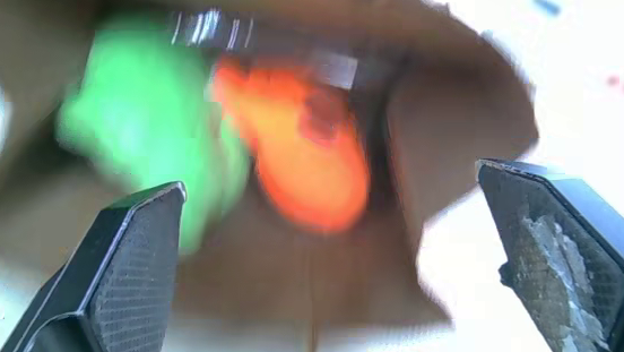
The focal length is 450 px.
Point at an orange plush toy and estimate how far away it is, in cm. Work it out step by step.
Position in the image: (295, 122)
Endpoints: (258, 61), (349, 225)
Apparent span = √((349 − 258)² + (225 − 61)²) = 188 px
Physical span ≈ 8.9 cm
Depth = focal length × physical span ÷ apparent span = 450 × 8.9 ÷ 188 = 21.3 cm
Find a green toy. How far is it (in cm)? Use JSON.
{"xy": [139, 116], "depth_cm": 17.8}
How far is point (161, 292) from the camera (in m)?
0.087
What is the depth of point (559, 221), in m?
0.074
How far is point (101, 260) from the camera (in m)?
0.068
